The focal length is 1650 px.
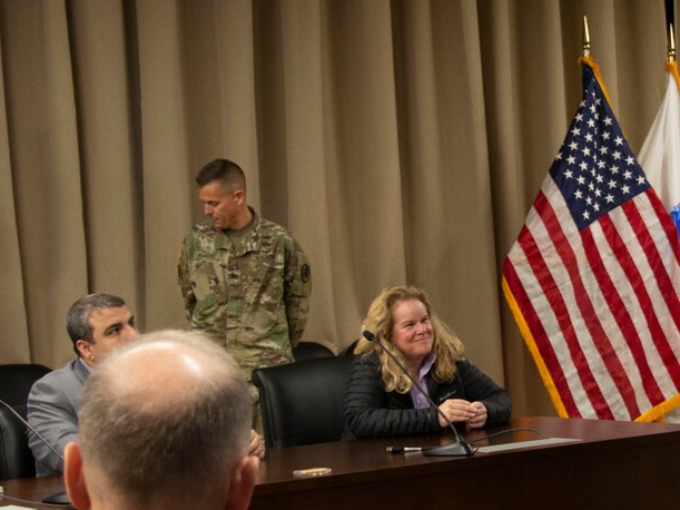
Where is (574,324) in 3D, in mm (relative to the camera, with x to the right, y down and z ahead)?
(989, 294, 6909)

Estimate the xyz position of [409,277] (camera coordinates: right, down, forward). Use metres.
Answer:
(0.30, 0.10, 7.20)

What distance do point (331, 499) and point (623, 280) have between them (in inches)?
111

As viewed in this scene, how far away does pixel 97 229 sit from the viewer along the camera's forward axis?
668 cm

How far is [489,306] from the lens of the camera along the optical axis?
7.25 meters

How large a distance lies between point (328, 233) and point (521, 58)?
1.33 m

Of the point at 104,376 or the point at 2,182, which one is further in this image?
the point at 2,182

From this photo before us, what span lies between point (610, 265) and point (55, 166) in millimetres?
2276

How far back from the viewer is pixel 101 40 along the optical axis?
669 centimetres

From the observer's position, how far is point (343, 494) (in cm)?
433

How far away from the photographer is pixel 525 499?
4.57 meters

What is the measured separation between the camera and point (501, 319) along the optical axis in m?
7.36

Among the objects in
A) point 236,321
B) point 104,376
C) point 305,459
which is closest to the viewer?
point 104,376

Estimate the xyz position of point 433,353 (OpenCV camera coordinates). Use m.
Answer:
(0.29, 0.31, 5.11)

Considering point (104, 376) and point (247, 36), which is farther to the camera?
point (247, 36)

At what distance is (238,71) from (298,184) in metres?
0.52

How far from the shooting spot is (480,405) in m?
4.95

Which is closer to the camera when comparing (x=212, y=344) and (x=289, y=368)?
(x=212, y=344)

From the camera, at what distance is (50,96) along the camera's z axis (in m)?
6.59

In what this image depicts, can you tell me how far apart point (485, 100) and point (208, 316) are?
6.07 feet

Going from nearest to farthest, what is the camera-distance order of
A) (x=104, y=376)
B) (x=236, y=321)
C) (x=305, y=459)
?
(x=104, y=376) → (x=305, y=459) → (x=236, y=321)

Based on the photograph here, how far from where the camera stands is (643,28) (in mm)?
7646

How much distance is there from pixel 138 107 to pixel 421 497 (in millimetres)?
2915
